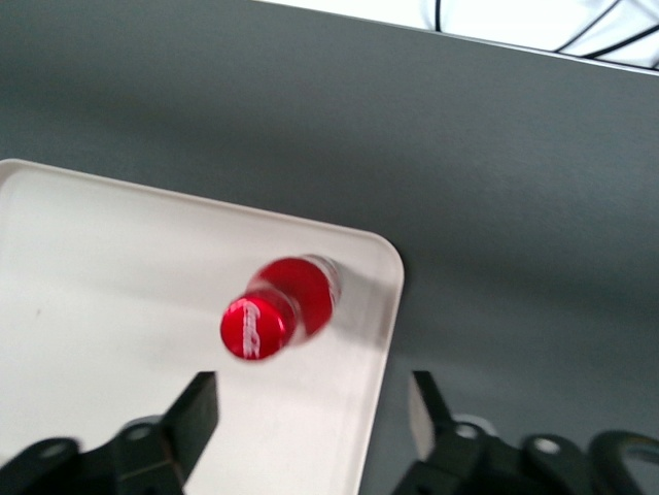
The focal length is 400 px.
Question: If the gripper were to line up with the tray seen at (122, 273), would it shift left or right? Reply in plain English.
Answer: To reach the tray, the hand has to go left.

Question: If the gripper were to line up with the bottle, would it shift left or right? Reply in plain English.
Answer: To reach the bottle, the hand has to go left.

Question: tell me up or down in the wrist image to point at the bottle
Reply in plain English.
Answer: To line up on the bottle, the camera view shows the gripper should go up.

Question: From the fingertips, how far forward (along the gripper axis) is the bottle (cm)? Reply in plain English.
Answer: Depth-wise, along the approach, the bottle lies in front of the fingers by 5.7 cm.

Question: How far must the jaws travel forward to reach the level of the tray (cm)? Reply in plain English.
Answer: Moving straight along its axis, the tool tip reaches the level of the tray after 19.2 cm.

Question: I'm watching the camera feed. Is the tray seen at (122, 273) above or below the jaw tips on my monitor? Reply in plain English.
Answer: The tray seen at (122, 273) appears above the jaw tips in the frame.

